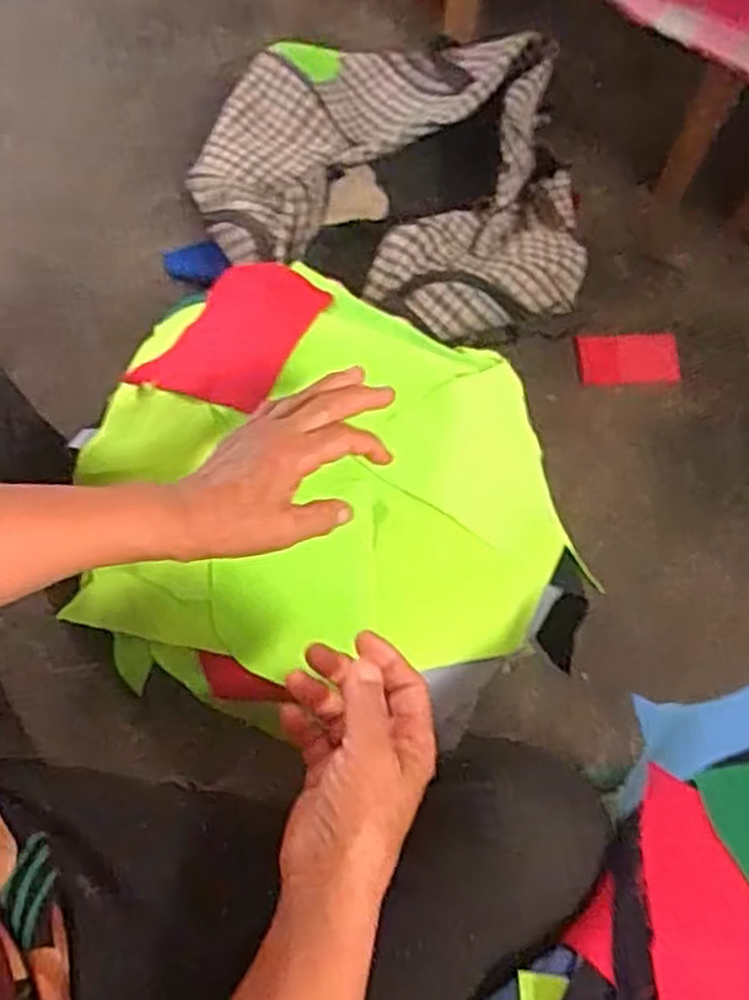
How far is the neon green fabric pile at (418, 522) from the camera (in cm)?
61.9
